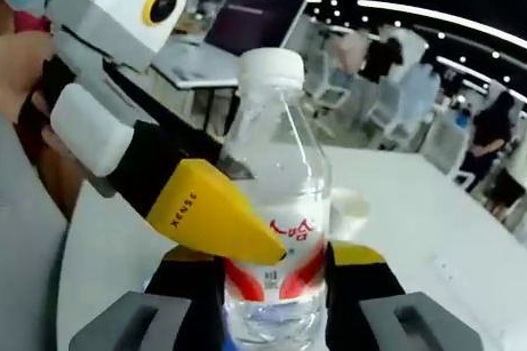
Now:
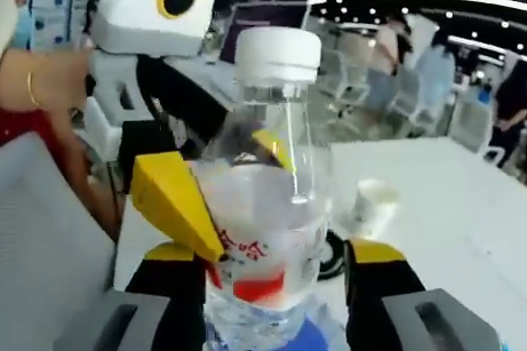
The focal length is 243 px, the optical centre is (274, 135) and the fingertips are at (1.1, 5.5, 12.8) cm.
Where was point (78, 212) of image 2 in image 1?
[42, 197]
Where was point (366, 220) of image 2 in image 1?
[333, 230]
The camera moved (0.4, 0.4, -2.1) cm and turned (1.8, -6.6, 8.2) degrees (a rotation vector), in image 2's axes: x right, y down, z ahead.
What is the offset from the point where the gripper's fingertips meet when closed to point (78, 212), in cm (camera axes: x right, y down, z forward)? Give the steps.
In image 1: (42, 197)
Lens distortion: too large to triangulate
Estimated depth ≈ 21.3 cm
Right of the camera ≈ -24.0 cm
Down from the camera ≈ 9.4 cm
From the fingertips = (right, down, depth) - fingertips = (-24.0, 9.4, 21.3) - (1.1, 5.5, 12.8) = (-25.1, 3.9, 8.5) cm
Would the fingertips close on that exact spot? no
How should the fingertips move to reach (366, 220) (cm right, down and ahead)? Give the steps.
In image 1: (333, 230)
Lens distortion: too large to triangulate
Estimated depth ≈ 32.9 cm
Right of the camera ≈ 13.7 cm
Down from the camera ≈ 12.7 cm
From the fingertips = (right, down, depth) - fingertips = (13.7, 12.7, 32.9) - (1.1, 5.5, 12.8) = (12.6, 7.2, 20.1) cm
Would the fingertips close on that exact spot? no
